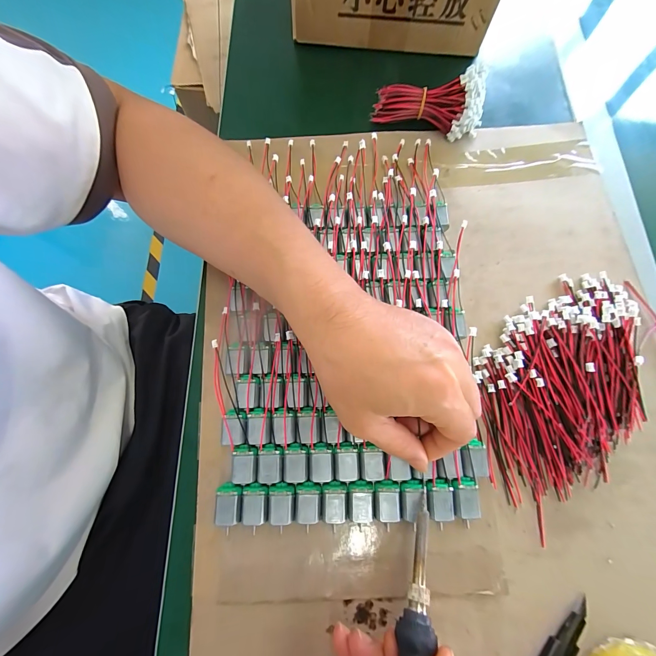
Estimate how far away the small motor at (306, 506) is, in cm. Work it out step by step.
Opposite edges: (309, 482), (307, 526)
Actual size ~ 3.3 cm
Apparent size = sqrt((309 - 307)**2 + (526 - 482)**2) = 44 px
Focal length ~ 300 px
Depth = focal length * actual size / apparent size = 300 * 3.3 / 44 = 22.5 cm
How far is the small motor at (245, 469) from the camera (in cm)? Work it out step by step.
Opposite edges: (244, 447), (243, 485)
Actual size ~ 2.9 cm
Apparent size = sqrt((244 - 243)**2 + (485 - 447)**2) = 38 px
Depth = focal length * actual size / apparent size = 300 * 2.9 / 38 = 22.9 cm
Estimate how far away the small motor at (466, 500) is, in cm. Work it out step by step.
Opposite edges: (462, 477), (468, 523)
Actual size ~ 3.5 cm
Apparent size = sqrt((468 - 462)**2 + (523 - 477)**2) = 46 px
Depth = focal length * actual size / apparent size = 300 * 3.5 / 46 = 22.8 cm
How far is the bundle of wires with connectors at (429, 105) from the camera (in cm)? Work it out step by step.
Opposite edges: (370, 119), (486, 89)
Actual size ~ 12.1 cm
Apparent size = sqrt((486 - 370)**2 + (119 - 89)**2) = 120 px
Depth = focal length * actual size / apparent size = 300 * 12.1 / 120 = 30.2 cm
